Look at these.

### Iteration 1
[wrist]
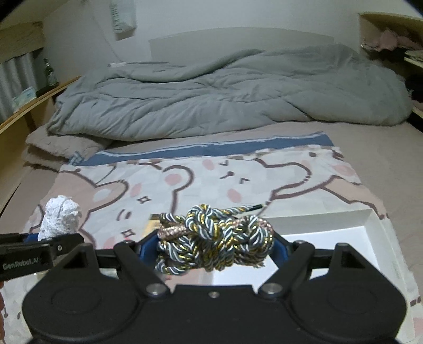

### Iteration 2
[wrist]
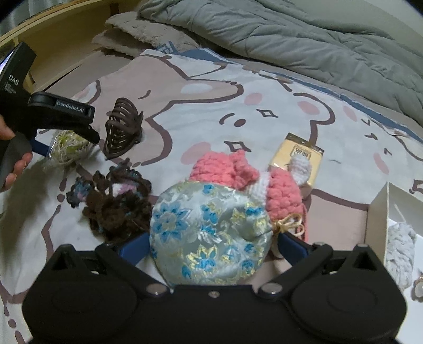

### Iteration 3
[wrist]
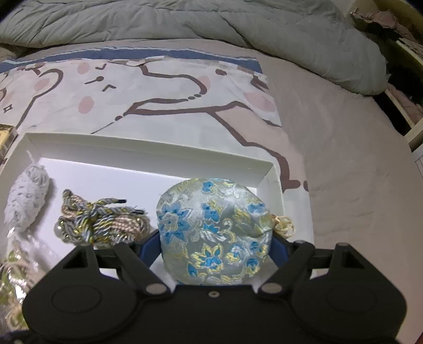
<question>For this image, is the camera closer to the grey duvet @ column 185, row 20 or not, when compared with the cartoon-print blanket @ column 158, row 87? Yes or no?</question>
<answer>No</answer>
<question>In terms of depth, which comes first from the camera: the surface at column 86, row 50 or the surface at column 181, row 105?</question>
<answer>The surface at column 181, row 105</answer>
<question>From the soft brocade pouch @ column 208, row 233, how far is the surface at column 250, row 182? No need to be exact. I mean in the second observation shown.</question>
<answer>Approximately 64 mm</answer>
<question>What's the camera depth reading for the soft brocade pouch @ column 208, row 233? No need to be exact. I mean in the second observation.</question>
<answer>Approximately 116 mm</answer>
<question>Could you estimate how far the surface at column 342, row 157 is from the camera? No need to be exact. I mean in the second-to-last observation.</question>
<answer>Approximately 248 mm</answer>
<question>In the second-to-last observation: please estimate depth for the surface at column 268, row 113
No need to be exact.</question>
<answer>Approximately 302 mm</answer>
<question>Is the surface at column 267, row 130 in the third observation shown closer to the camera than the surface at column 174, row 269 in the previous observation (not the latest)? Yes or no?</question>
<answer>No</answer>
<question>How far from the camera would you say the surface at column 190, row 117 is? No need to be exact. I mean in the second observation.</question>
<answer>Approximately 300 mm</answer>
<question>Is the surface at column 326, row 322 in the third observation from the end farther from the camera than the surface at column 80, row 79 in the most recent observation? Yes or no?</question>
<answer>No</answer>
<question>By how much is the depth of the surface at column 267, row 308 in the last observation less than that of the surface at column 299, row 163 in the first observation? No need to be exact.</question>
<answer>446 mm</answer>
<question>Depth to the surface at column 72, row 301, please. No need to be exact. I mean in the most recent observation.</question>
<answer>Approximately 40 mm</answer>
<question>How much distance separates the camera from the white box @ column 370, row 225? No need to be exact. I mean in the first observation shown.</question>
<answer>Approximately 289 mm</answer>
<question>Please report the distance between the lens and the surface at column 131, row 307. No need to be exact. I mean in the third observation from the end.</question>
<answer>Approximately 44 mm</answer>
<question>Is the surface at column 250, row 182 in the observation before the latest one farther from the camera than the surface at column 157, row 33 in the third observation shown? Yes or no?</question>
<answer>No</answer>
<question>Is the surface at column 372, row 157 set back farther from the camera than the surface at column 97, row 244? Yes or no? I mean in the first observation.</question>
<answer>Yes</answer>
